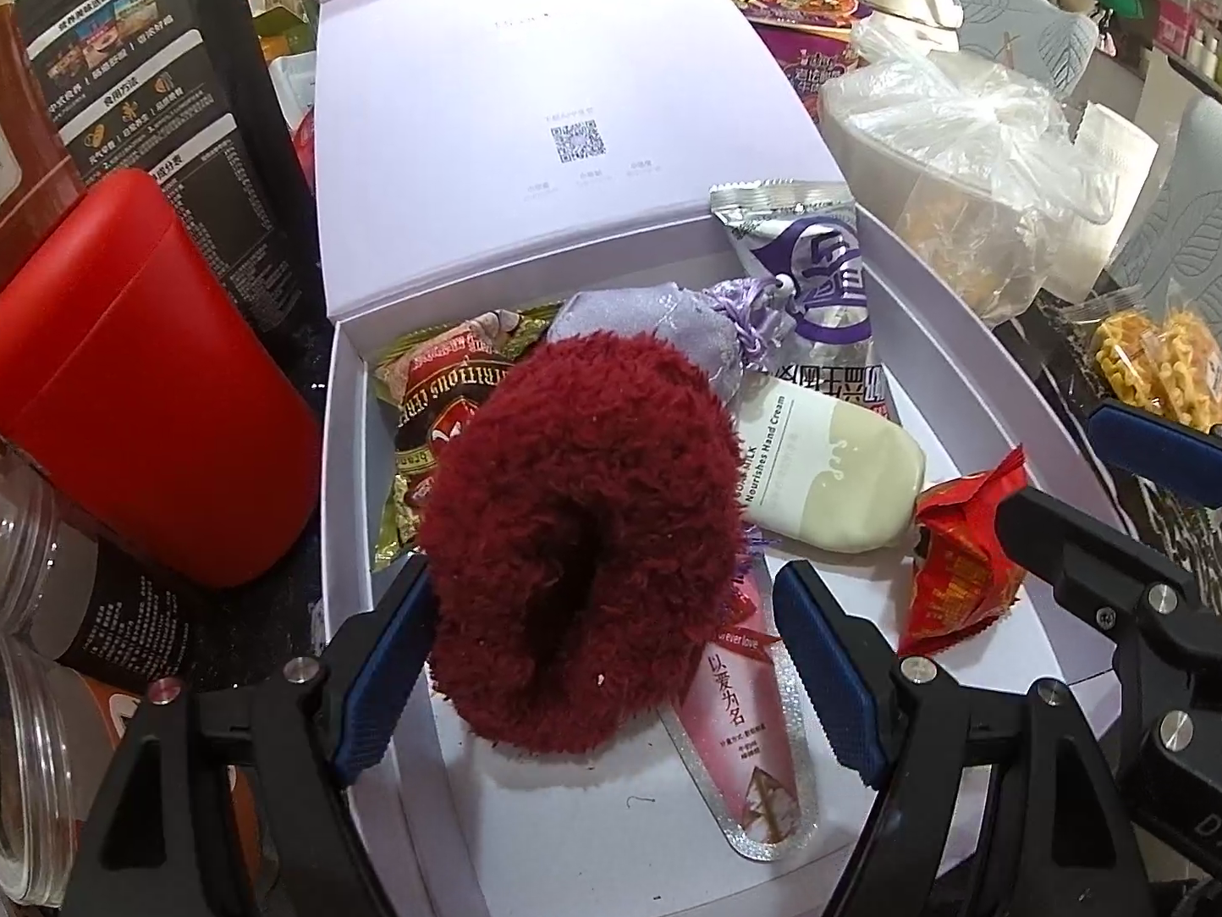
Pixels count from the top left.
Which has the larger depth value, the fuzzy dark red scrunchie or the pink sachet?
The pink sachet.
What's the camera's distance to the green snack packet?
Around 0.146 m.
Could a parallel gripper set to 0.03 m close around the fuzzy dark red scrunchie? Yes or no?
No.
